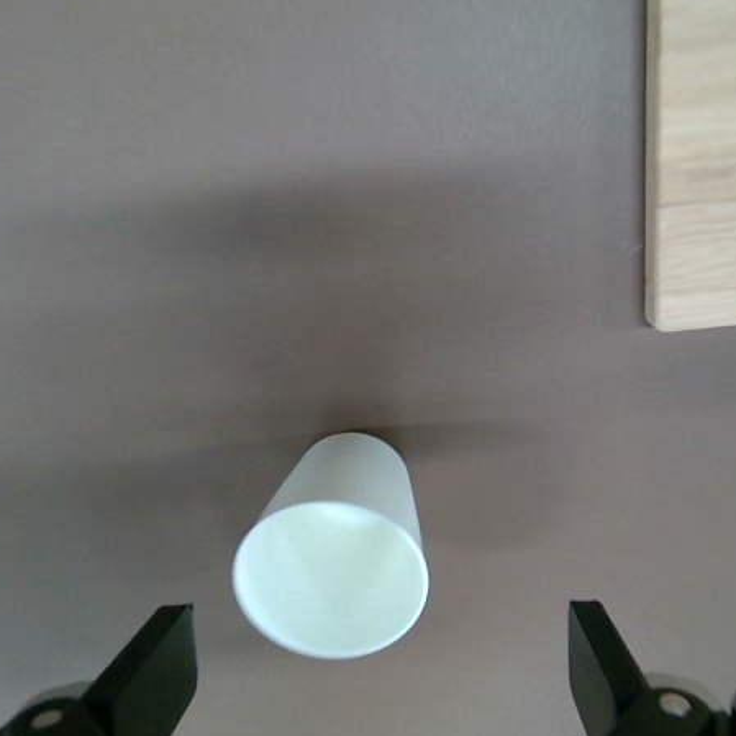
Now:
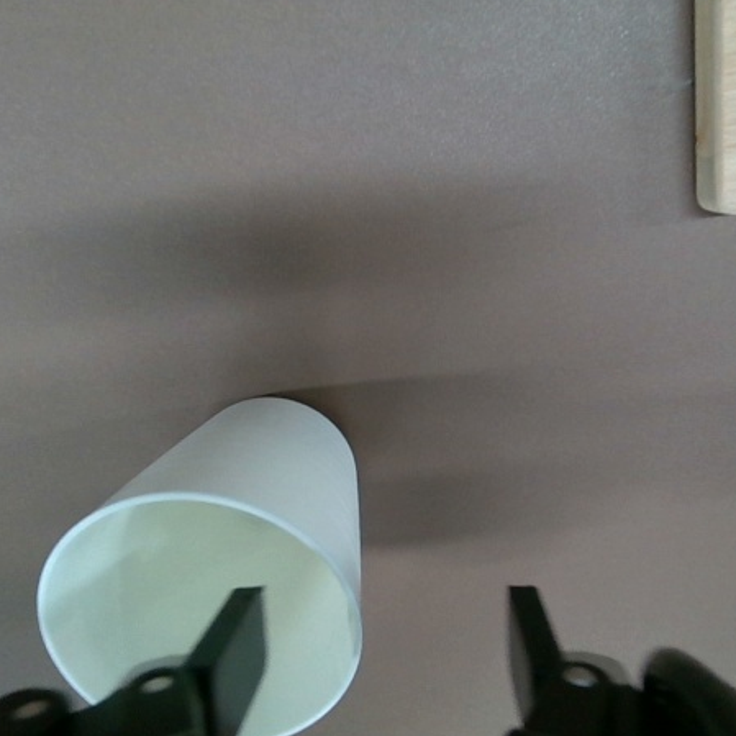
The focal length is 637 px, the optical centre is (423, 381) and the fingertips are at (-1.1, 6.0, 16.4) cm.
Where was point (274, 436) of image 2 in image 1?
[369, 463]
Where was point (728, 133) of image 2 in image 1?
[663, 284]
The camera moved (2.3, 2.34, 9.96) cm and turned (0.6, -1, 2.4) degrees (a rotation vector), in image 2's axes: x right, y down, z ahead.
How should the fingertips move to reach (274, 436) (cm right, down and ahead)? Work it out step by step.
Match in image 1: (369, 463)
Lens distortion: small
Without the rotation = (369, 463) rotated by (-0.6, 1, -2.4) degrees = (384, 472)
Parallax in x = 384 - 274 = 110 px
Pixels from centre = 384 - 423 = -39 px
Depth = (focal length · move right - pixels from centre · move ahead) / parallax = (637 · 2.3 - (-39) · 9.96) / 110 = (1465.1 - (-388.44)) / 110 = 1853.54 / 110 = 16.9 cm
Right of the camera = (x - centre x) · depth / focal length = (274 - 423) · 16.9 / 637 = -4.0 cm
Down from the camera = (y - centre y) · depth / focal length = (436 - 381) · 16.9 / 637 = 1.5 cm
From the fingertips = (right, down, depth) - fingertips = (-4.0, 1.5, 16.9) - (-1.1, 6.0, 16.4) = (-2.9, -4.5, 0.5) cm
If I closed now, would that point be between the fingertips? no
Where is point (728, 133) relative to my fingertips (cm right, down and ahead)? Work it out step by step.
Match in image 1: (663, 284)
Lens distortion: small
Without the rotation = (663, 284) rotated by (-0.6, 1, -2.4) degrees = (671, 280)
Parallax in y = 280 - 133 = 147 px
Pixels from centre = 280 - 381 = -101 px
Depth = (focal length · move down - pixels from centre · move ahead) / parallax = (637 · 2.34 - (-101) · 9.96) / 147 = (1490.58 - (-1005.96)) / 147 = 2496.54 / 147 = 17.0 cm
Right of the camera = (x - centre x) · depth / focal length = (728 - 423) · 17.0 / 637 = 8.1 cm
Down from the camera = (y - centre y) · depth / focal length = (133 - 381) · 17.0 / 637 = -6.6 cm
From the fingertips = (right, down, depth) - fingertips = (8.1, -6.6, 17.0) - (-1.1, 6.0, 16.4) = (9.2, -12.6, 0.6) cm
If I closed now, would that point be between the fingertips? no
